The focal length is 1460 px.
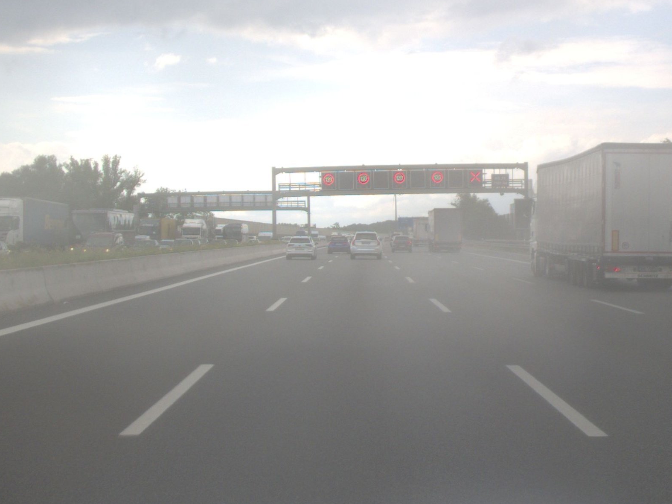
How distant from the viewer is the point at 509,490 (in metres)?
8.86

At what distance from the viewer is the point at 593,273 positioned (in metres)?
42.6

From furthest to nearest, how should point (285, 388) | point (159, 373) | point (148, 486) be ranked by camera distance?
point (159, 373), point (285, 388), point (148, 486)

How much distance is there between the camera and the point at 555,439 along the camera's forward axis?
11.1 meters

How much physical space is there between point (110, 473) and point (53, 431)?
199 centimetres

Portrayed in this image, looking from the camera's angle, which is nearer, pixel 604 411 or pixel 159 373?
pixel 604 411

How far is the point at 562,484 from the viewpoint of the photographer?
908cm

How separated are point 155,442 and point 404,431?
194cm

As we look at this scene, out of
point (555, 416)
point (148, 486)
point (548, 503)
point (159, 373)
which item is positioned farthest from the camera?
point (159, 373)

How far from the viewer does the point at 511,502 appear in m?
8.44

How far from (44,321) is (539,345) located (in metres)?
8.83

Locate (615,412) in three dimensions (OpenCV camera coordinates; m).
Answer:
(2.44, 1.39, 12.76)

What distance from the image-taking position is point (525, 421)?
11920 millimetres

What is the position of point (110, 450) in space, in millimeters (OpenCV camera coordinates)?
(-1624, 1419, 10552)

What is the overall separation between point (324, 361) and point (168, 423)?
19.6ft

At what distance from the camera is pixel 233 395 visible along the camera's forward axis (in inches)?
553

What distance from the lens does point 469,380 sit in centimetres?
1534

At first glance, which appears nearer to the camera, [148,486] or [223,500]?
[223,500]

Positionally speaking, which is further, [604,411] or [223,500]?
[604,411]

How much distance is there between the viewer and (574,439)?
1097 centimetres

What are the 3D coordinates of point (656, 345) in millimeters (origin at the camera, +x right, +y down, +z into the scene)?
(4438, 1296, 20201)

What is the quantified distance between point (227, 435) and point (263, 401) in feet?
7.91

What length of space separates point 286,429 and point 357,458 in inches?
68.2
